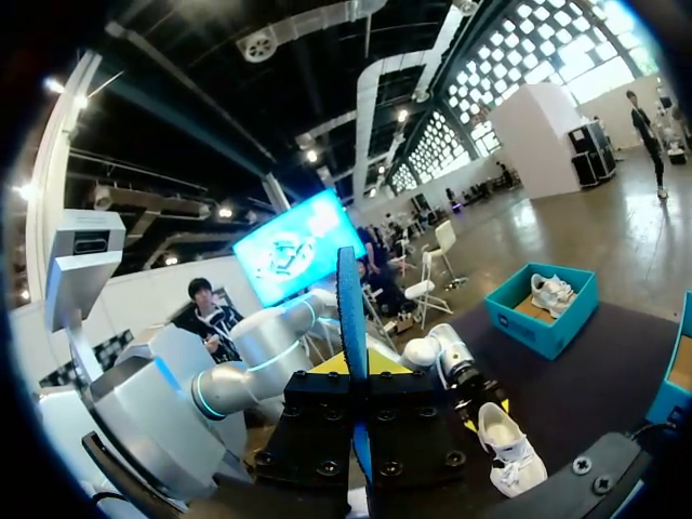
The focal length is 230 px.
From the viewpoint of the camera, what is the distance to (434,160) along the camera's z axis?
7.26 metres

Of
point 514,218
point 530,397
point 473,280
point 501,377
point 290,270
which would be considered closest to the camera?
point 530,397

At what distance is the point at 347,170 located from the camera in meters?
7.22

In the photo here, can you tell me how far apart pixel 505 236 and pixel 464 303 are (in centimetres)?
214.7

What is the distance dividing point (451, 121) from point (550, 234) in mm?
5632

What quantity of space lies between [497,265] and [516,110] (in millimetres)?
3881

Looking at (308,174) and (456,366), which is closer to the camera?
(456,366)

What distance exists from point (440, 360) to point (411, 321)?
230.0cm

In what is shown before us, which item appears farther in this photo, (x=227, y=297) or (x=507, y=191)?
(x=507, y=191)

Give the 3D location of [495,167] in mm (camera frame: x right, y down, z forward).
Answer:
(4393, -3227, 5993)

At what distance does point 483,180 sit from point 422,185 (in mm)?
2193

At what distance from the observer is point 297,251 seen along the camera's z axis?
1.84m

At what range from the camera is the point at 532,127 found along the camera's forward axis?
3.29m

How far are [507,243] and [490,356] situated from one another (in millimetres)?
3593

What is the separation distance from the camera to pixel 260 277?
1.84 meters

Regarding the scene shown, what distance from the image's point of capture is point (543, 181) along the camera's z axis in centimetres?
397.7

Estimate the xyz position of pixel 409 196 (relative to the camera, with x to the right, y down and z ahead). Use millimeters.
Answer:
(1590, -2306, 7194)

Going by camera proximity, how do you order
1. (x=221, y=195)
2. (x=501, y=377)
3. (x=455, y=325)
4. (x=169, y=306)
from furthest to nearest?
1. (x=221, y=195)
2. (x=169, y=306)
3. (x=455, y=325)
4. (x=501, y=377)

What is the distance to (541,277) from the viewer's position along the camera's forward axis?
70.4 centimetres

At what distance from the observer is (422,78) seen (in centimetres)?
466.0

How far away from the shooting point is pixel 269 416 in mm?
1997

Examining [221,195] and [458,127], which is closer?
[221,195]

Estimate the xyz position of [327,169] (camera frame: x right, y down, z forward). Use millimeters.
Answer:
(-1140, -3225, 7068)
